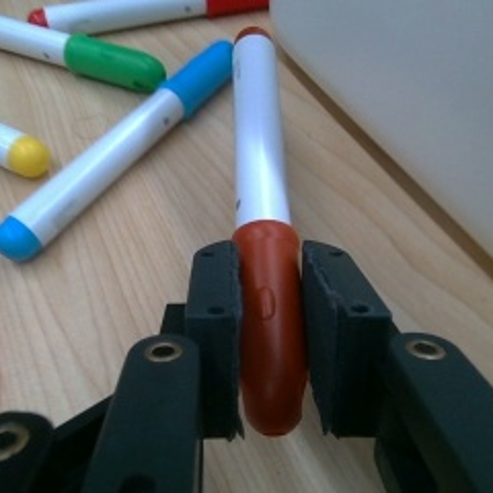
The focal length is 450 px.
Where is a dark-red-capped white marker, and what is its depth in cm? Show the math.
Location: (266, 239)
Edges: (234, 232), (292, 229)
Apparent size = √((292 - 234)² + (232 - 229)²) = 58 px
Actual size ≈ 1.5 cm
Distance = focal length · actual size / apparent size = 450 · 1.5 / 58 = 11.6 cm
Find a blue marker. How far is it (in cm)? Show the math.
Location: (46, 212)
Edges: (105, 136), (130, 163)
Apparent size = √((130 - 105)² + (163 - 136)²) = 37 px
Actual size ≈ 1.3 cm
Distance = focal length · actual size / apparent size = 450 · 1.3 / 37 = 15.8 cm
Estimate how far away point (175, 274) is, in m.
0.15
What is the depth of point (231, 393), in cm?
7.5
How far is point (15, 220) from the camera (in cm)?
14.2
